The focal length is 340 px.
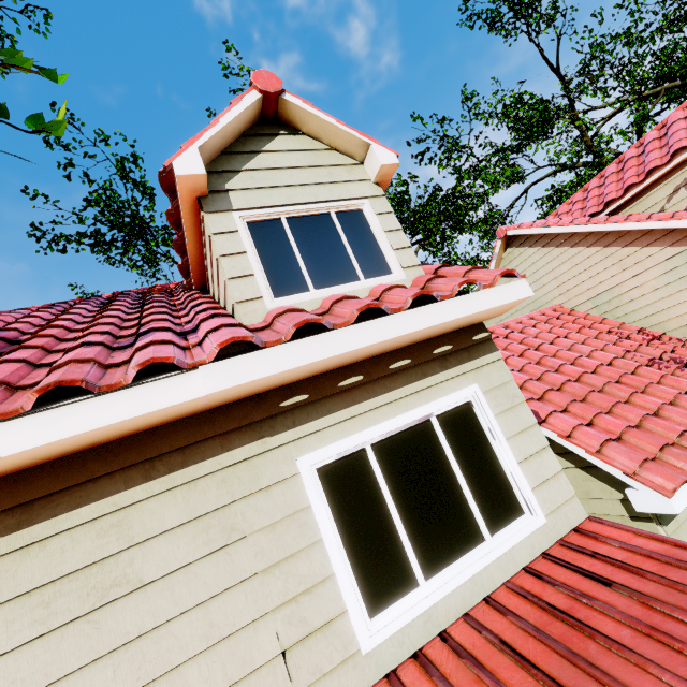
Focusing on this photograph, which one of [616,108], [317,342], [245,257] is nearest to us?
[317,342]

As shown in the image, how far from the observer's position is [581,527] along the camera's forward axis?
3252 millimetres

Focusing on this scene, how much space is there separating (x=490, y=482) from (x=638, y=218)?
832 cm

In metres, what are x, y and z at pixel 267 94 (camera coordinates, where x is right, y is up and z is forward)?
(-0.83, 2.73, 3.78)

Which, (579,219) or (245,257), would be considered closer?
(245,257)

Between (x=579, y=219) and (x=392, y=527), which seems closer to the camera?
(x=392, y=527)

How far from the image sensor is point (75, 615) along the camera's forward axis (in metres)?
2.04

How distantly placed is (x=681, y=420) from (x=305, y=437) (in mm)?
6273

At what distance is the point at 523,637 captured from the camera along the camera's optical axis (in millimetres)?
2359

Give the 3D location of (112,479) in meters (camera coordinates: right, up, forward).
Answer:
(-1.58, -0.93, 2.34)

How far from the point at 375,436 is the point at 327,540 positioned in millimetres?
889

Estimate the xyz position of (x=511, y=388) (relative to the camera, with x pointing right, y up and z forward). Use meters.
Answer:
(1.80, -0.48, 3.68)

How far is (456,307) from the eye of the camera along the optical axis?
320 cm

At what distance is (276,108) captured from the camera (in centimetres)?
398

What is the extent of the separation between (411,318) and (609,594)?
247cm

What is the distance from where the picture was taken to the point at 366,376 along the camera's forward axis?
10.5 ft

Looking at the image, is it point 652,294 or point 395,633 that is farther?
point 652,294

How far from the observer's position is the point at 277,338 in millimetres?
2520

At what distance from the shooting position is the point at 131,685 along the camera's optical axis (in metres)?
2.00

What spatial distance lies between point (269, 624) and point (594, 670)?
1981mm

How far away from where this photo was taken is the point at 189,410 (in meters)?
2.48

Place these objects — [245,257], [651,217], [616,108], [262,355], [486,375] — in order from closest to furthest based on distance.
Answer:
[262,355]
[245,257]
[486,375]
[651,217]
[616,108]

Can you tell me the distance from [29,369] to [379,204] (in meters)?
3.64
